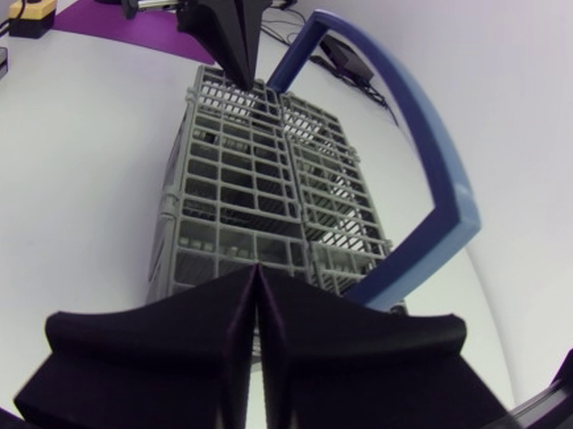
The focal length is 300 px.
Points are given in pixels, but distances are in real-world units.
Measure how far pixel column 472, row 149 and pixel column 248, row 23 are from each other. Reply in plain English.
It's about 62.3 centimeters.
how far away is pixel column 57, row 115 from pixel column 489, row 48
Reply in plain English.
Close to 88.6 centimeters.
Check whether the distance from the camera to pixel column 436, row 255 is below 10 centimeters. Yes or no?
Yes
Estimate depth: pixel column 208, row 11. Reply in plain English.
18.2 centimeters or so.
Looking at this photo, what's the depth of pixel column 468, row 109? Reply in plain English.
Depth: 61.2 centimeters.
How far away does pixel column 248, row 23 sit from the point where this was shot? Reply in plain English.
19.8 centimeters or so.
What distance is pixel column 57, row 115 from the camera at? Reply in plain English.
25.4 centimeters, roughly.
